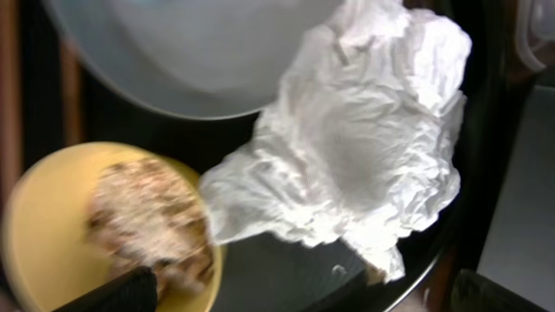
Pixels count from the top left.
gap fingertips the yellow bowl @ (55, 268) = 194 millimeters
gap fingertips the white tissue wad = 67 millimeters
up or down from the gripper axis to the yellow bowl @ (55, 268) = down
